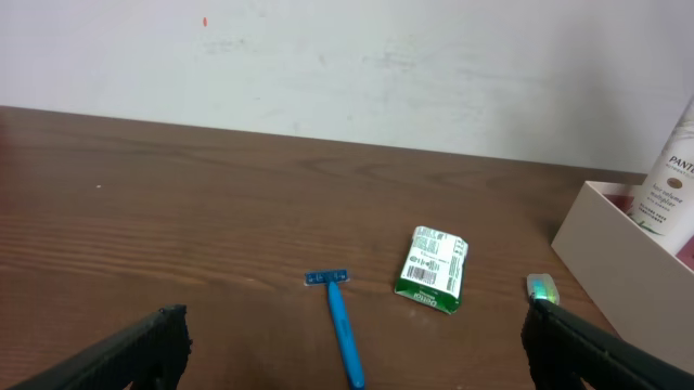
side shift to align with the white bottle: 0.27 m to the right
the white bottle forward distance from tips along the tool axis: 0.20 m
